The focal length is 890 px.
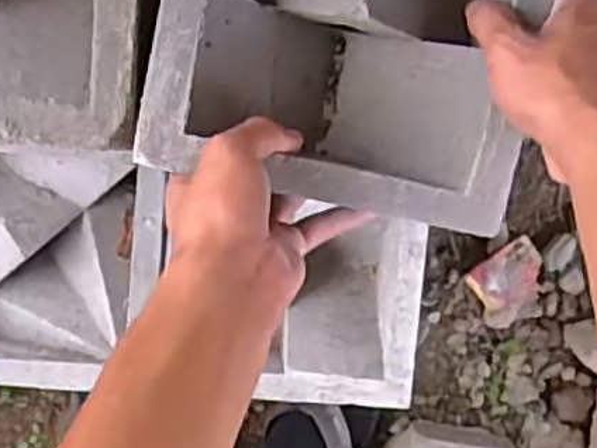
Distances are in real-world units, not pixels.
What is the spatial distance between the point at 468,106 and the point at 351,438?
0.59 m

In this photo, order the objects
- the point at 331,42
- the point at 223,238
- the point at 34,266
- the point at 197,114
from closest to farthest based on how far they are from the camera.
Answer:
the point at 223,238, the point at 197,114, the point at 331,42, the point at 34,266

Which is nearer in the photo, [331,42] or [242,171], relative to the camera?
[242,171]

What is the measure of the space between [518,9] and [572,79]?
0.08 meters

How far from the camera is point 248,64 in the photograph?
1.577ft

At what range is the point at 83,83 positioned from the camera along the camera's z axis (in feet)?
1.53

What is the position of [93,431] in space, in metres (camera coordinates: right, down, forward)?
(-0.077, 0.078, 0.338)

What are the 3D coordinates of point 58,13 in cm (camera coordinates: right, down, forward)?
(-13.2, -11.6, 48.7)

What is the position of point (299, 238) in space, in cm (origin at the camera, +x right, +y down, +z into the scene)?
(0.0, 0.8, 47.4)

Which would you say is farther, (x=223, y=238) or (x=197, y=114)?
(x=197, y=114)

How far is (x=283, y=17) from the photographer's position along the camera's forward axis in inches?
19.21

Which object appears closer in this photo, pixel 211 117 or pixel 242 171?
pixel 242 171

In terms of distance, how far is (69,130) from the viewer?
0.47 meters

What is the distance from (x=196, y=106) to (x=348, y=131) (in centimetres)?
10.0

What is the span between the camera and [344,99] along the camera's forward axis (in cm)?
52.0

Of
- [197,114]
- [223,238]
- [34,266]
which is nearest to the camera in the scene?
[223,238]

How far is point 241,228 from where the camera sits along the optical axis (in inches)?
15.99

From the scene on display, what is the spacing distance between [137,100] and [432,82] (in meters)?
0.16

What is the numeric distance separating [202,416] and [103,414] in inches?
1.55

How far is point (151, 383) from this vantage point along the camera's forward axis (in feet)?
1.16

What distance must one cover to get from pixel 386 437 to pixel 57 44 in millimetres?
682

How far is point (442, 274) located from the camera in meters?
1.00

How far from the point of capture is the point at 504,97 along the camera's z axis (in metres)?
0.43
